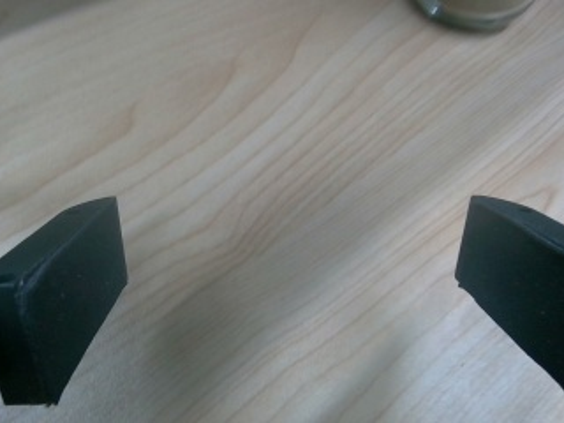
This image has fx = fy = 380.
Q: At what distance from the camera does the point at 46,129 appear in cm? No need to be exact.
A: 20
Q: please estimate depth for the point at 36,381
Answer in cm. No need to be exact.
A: 6
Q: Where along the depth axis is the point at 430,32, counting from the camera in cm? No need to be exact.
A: 27
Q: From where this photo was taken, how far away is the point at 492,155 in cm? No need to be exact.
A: 22
